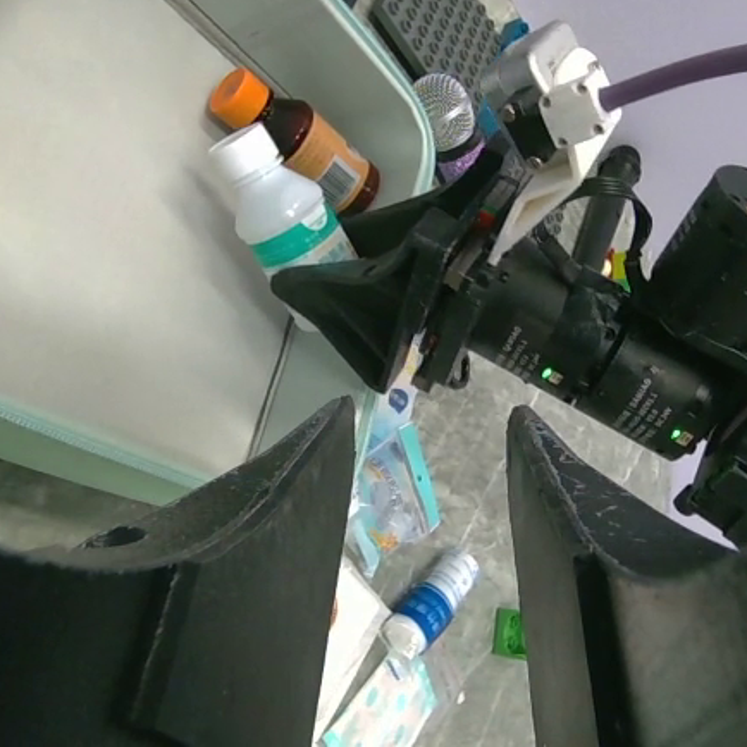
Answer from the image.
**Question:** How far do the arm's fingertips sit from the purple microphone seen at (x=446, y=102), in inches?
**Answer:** 15.7

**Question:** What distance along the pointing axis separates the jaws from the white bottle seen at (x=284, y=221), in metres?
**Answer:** 0.171

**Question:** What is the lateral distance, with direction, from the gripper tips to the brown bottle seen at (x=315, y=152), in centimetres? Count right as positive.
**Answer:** -7.6

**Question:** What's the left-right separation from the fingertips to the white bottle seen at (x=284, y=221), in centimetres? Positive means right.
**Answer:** -8.0

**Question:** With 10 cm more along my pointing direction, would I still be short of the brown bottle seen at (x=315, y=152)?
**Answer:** yes

